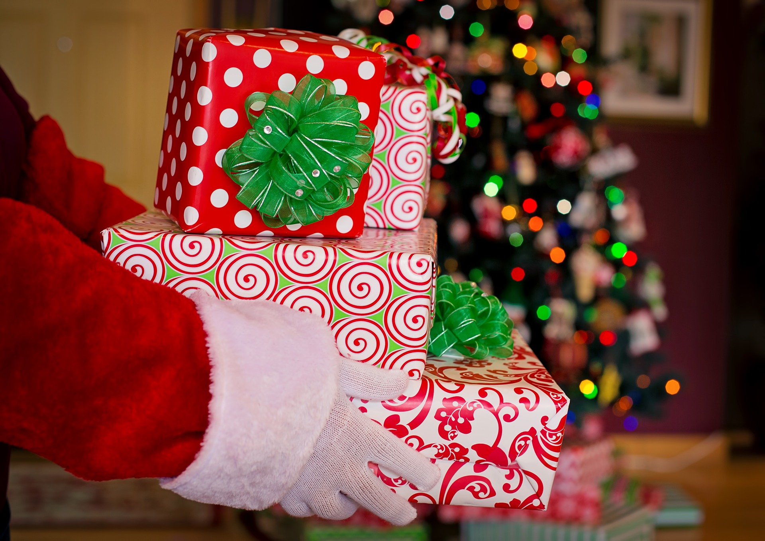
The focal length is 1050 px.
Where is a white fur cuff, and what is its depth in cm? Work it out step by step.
Location: (259, 402)
Edge pixels: (236, 506), (281, 305)
Size in pixels = √((281 - 236)² + (506 - 305)²) = 206 px
Real size ≈ 16.3 cm
Depth = focal length × real size / size in pixels = 1050 × 16.3 / 206 = 83.1 cm
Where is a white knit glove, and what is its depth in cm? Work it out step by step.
Location: (354, 453)
Edge pixels: (341, 519), (382, 370)
Size in pixels = √((382 - 341)² + (519 - 370)²) = 155 px
Real size ≈ 13.0 cm
Depth = focal length × real size / size in pixels = 1050 × 13.0 / 155 = 88.1 cm
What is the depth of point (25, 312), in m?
0.768
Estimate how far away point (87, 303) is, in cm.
78.8
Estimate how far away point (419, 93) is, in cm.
108.3
